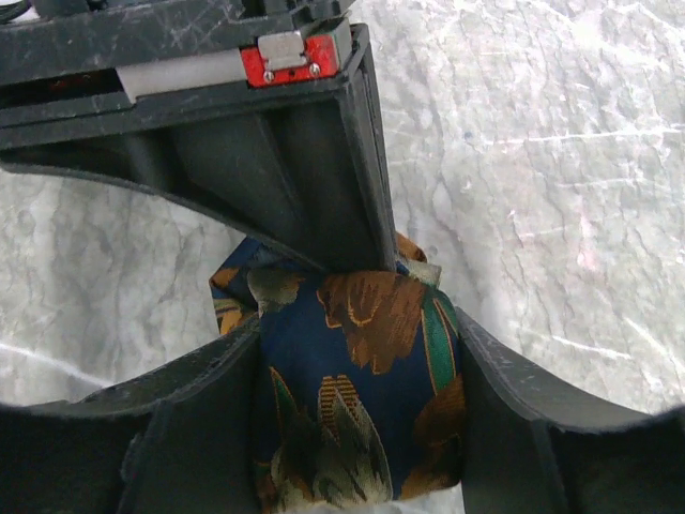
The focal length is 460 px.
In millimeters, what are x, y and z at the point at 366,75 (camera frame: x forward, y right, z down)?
(130, 7, -51)

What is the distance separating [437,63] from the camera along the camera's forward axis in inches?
8.17

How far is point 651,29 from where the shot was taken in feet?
0.682

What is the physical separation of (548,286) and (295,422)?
0.384ft

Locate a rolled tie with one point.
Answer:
[356, 396]

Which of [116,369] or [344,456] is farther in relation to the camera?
[116,369]

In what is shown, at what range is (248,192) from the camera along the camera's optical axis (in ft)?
0.397

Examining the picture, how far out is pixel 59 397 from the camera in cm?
17.6

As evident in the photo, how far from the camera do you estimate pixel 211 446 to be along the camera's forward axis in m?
0.083

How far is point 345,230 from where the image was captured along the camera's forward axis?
0.125 m

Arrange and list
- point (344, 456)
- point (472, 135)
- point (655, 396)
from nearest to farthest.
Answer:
1. point (344, 456)
2. point (655, 396)
3. point (472, 135)

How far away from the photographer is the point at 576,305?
0.174 metres

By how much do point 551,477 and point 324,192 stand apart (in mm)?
84

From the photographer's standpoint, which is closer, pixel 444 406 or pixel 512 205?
pixel 444 406

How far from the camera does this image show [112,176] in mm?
124

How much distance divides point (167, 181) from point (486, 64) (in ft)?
0.510

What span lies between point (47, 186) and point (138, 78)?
0.404 feet

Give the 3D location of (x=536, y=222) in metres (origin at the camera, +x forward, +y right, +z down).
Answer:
(0.185, 0.081, -0.014)
